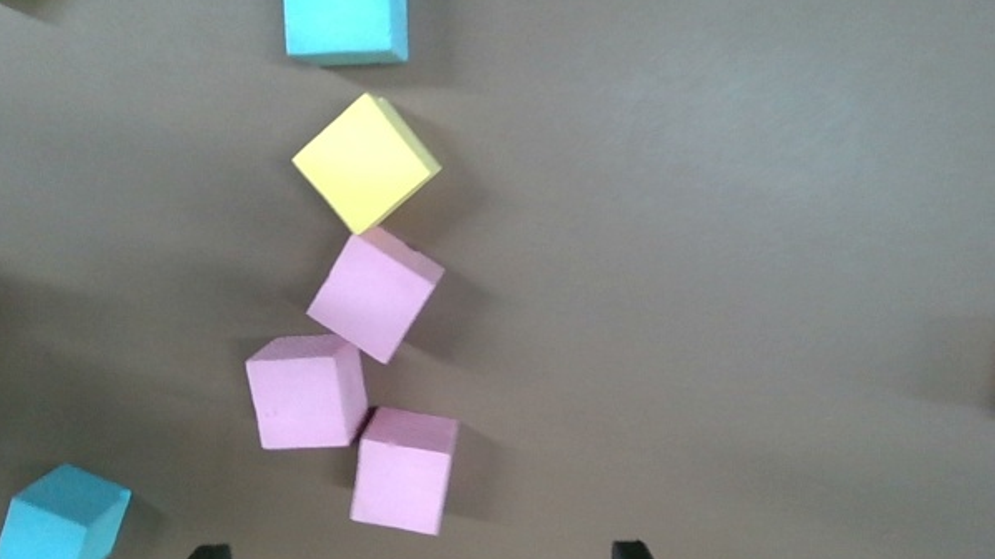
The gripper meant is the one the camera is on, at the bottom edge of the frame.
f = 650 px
[INFO] gripper-frame in-plane TCP move to the yellow cube seen at [368, 163]: 4.4 cm left / 12.4 cm up
[INFO] gripper-frame in-plane TCP move to the pink block seen at [380, 285]: 4.0 cm left / 5.2 cm up
[INFO] the pink foam cube seen at [405, 446] offset from gripper (L/R): 2.7 cm left
[INFO] the blue block seen at [65, 521] left-right relation to gripper: Left
[INFO] the blue block seen at [65, 521] approach depth from the fingertips: 28.9 cm
